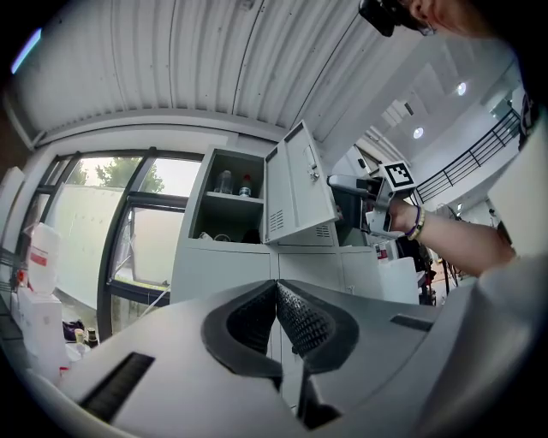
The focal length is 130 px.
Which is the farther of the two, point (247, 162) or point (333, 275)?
point (247, 162)

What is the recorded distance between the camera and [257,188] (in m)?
0.768

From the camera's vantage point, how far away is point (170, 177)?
121.5 centimetres

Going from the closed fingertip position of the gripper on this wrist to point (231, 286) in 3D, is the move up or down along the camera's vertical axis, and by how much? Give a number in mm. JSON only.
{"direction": "down", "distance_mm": 144}

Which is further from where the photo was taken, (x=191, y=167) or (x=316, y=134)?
(x=316, y=134)

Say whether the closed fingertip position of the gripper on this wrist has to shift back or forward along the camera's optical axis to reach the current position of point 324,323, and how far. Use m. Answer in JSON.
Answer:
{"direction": "back", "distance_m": 0.055}

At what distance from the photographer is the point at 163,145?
116.0cm

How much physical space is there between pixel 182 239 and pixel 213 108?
62.13 inches

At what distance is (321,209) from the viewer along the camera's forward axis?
294 mm

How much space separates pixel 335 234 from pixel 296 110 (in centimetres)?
149.0

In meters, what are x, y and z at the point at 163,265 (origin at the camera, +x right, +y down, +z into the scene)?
(-1.046, 0.459, 0.983)

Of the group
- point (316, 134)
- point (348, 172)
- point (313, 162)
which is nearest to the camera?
point (313, 162)

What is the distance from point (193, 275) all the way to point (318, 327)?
37.3 centimetres

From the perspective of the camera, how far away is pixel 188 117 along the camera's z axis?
3.369 feet

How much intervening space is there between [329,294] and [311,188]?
0.987 feet

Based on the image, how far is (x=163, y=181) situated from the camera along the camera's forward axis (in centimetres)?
116.8

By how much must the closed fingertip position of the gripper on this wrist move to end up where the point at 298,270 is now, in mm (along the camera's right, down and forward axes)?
(79, 131, 317)

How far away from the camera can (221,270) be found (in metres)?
0.348

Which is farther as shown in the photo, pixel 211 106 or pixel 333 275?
pixel 211 106

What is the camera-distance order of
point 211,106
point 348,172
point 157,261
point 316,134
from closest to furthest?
point 157,261, point 211,106, point 316,134, point 348,172

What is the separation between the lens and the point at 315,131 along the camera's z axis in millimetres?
1479

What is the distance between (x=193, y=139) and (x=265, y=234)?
1.472m

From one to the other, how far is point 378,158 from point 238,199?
18.944ft

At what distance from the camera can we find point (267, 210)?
0.488 metres

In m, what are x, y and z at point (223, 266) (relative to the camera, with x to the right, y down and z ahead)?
(-0.148, 0.144, 0.355)

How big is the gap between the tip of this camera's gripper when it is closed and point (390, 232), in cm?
24.2

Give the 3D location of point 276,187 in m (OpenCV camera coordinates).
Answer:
(0.014, -0.113, 0.477)
